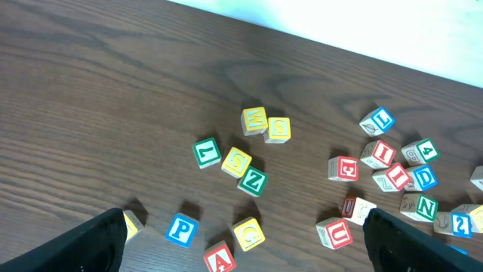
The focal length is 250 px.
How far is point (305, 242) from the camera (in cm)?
33.2
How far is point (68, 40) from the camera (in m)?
0.359
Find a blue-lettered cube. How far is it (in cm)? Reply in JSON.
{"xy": [183, 227], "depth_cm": 28.9}
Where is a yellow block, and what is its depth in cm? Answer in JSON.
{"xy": [247, 230], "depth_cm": 29.8}
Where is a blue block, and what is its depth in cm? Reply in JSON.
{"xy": [381, 116], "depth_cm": 36.1}
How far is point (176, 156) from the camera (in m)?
0.338
